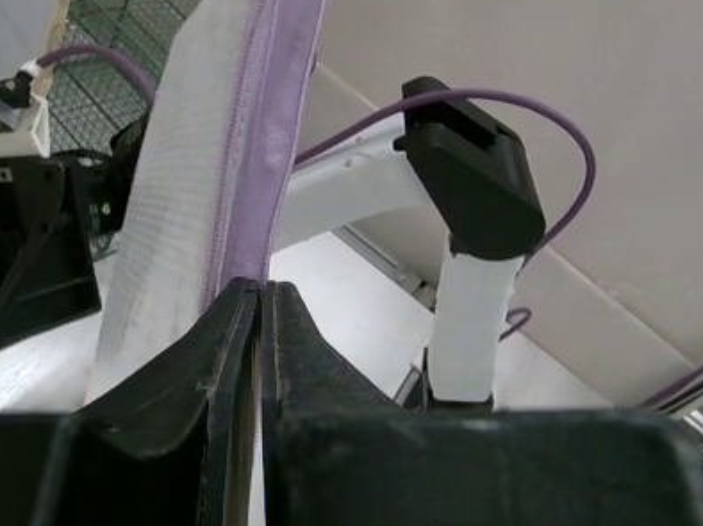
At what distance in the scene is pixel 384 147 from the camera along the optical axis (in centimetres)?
48.1

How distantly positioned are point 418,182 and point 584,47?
1.372 ft

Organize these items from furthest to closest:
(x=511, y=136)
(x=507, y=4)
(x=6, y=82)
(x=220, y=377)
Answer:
(x=507, y=4) → (x=511, y=136) → (x=6, y=82) → (x=220, y=377)

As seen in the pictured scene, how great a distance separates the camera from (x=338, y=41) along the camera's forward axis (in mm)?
913

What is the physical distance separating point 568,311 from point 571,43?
1.174ft

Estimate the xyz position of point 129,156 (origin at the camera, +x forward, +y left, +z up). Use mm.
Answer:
(480, 158, 76)

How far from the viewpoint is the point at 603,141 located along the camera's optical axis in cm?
83.8

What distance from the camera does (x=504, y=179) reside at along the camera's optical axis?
481mm

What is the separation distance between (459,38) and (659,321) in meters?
0.437

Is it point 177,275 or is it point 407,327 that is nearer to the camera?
point 177,275

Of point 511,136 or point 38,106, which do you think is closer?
point 38,106

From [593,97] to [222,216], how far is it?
2.460 ft

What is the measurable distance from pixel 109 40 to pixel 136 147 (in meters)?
0.618

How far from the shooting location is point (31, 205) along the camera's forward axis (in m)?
0.438

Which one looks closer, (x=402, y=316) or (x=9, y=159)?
(x=9, y=159)

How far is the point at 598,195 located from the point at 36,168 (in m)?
0.671

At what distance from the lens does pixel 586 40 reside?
31.14 inches

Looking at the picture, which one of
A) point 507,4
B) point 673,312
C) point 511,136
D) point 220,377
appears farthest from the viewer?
point 673,312

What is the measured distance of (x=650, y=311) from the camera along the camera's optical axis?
3.013ft

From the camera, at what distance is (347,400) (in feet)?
0.271

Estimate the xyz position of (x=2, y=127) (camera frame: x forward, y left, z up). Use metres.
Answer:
(0.437, 0.230, 0.089)

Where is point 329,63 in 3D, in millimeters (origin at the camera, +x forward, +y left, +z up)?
(932, 31, 271)

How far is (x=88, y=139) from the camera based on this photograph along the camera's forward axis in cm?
84.7
